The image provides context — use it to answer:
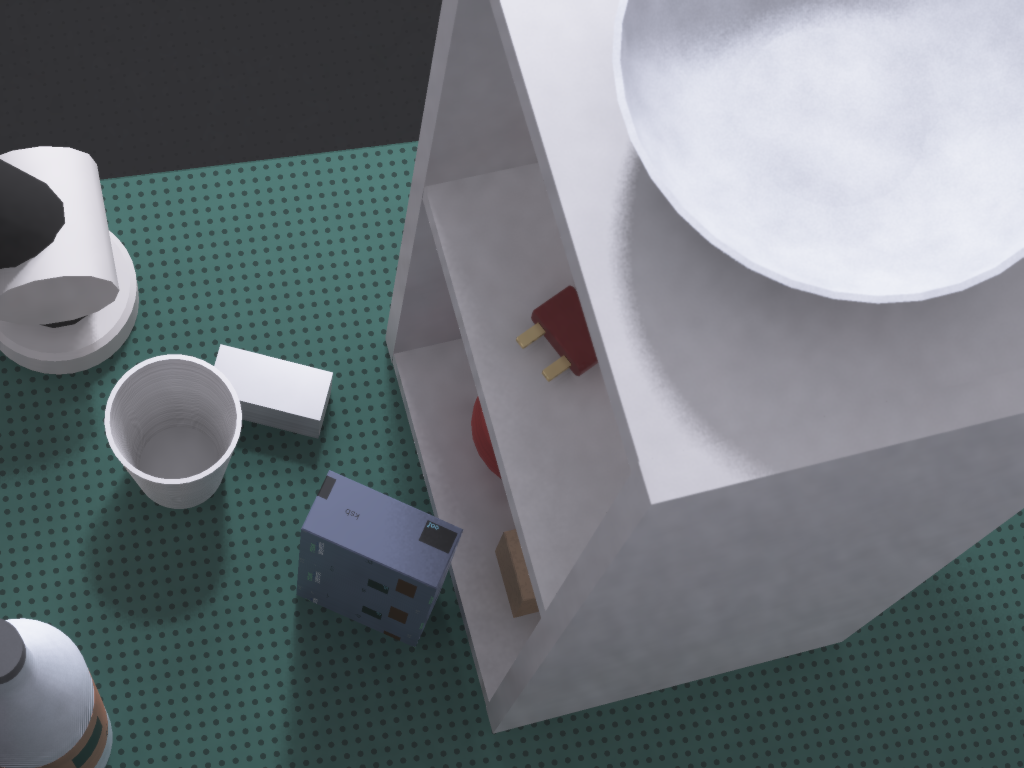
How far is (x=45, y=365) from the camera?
1.35 metres

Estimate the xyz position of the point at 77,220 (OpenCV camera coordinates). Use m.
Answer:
(-0.258, -0.097, 1.252)

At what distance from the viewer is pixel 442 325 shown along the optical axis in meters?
1.36

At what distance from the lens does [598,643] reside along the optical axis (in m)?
1.09

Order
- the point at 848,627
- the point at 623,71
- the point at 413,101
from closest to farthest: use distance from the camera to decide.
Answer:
the point at 623,71 → the point at 848,627 → the point at 413,101

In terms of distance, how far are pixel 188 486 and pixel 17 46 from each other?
0.98 metres

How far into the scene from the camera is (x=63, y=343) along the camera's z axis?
134.5 cm

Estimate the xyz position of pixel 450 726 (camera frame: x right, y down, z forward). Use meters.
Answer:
(-0.039, 0.216, 1.333)

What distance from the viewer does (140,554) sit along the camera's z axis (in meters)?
1.34

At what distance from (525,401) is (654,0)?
315mm

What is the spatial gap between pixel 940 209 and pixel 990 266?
0.167 feet

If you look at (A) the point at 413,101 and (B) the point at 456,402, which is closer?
(B) the point at 456,402

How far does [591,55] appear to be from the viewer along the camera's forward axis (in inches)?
33.36

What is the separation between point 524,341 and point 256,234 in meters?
0.38

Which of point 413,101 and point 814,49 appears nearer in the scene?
point 814,49

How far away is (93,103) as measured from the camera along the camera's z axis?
2.10m

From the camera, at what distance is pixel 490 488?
136.6 centimetres
